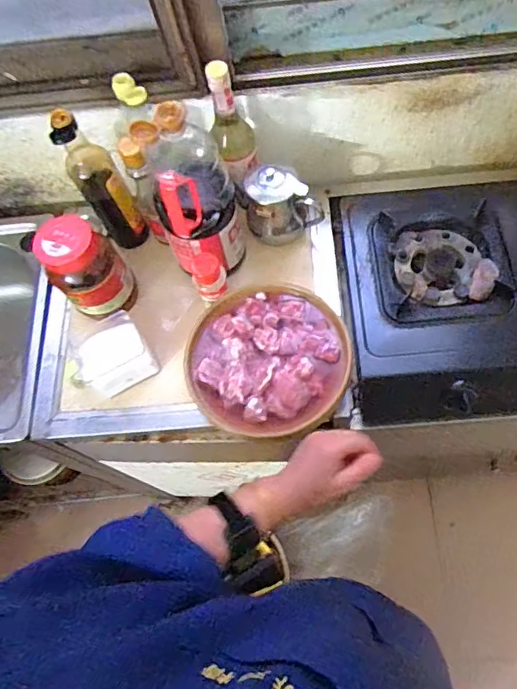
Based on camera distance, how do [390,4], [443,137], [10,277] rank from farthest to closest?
[10,277], [443,137], [390,4]

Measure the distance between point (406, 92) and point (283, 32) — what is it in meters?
0.20

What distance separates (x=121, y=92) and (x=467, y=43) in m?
0.52

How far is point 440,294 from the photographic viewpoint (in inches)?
30.44

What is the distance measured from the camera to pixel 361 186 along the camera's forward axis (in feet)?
3.08

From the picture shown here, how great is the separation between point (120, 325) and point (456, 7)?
65.8 centimetres

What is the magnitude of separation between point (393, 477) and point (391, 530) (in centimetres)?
14.7

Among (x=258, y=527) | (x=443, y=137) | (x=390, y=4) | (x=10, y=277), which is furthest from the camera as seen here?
(x=10, y=277)

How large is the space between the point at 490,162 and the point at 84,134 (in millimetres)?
679

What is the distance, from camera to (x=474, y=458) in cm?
127.6

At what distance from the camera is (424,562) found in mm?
1361

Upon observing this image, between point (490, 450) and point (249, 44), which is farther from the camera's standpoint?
point (490, 450)

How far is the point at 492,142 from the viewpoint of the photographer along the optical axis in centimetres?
85.6

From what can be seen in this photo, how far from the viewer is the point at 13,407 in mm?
838

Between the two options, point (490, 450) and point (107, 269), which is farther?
point (490, 450)

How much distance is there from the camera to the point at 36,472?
1391 mm

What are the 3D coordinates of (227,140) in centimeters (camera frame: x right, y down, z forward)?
(-4.3, -30.2, 78.0)

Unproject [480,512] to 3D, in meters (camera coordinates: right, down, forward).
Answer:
(0.603, 0.456, 1.342)

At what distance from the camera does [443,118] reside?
31.91 inches

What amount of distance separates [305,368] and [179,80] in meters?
0.43

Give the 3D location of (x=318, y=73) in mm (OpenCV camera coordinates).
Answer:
(94, -408, 778)

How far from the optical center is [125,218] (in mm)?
843

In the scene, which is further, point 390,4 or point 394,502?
point 394,502
